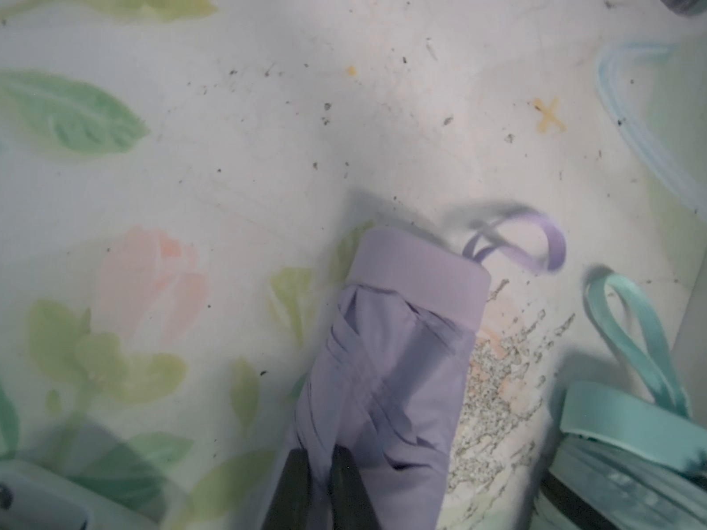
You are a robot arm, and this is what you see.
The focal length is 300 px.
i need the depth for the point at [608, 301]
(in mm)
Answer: Around 178mm.
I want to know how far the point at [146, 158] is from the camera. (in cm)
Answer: Estimated at 10.4cm.
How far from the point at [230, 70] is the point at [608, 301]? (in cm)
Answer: Estimated: 21.6cm.
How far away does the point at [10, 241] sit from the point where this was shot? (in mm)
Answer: Depth: 86mm.
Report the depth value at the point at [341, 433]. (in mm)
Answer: About 97mm.
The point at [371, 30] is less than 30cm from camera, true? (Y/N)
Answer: Y
